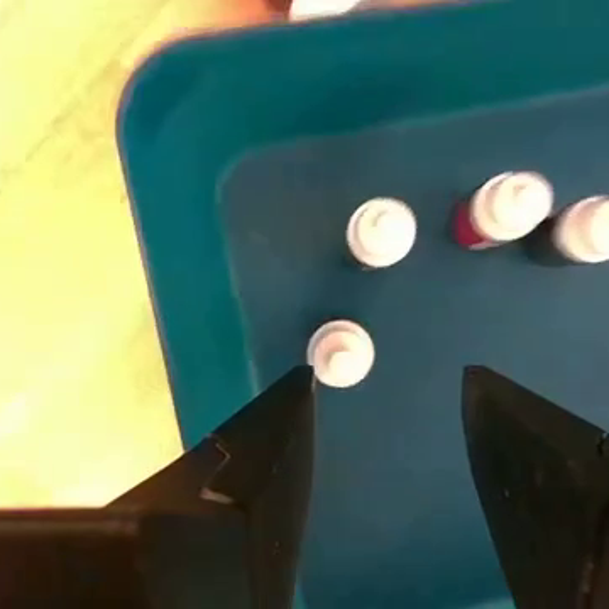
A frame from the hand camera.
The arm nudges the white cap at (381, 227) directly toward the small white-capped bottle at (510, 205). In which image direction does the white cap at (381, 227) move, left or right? Right
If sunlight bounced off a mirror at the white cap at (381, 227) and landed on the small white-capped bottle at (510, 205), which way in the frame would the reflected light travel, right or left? Right
